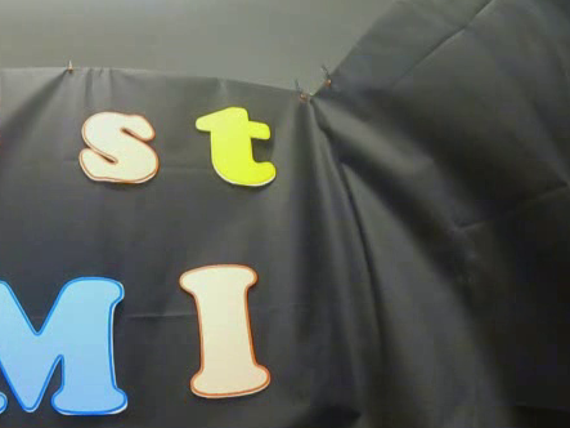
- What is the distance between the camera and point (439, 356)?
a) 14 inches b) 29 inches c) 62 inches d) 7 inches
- b
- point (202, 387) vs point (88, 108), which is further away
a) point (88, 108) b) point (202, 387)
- a
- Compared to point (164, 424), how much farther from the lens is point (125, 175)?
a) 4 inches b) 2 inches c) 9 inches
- c
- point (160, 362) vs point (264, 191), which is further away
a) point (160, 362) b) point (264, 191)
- b
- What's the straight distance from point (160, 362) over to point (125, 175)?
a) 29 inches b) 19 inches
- b
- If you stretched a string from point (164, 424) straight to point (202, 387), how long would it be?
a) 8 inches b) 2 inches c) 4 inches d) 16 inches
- c
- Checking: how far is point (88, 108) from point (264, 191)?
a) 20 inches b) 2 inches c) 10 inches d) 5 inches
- a
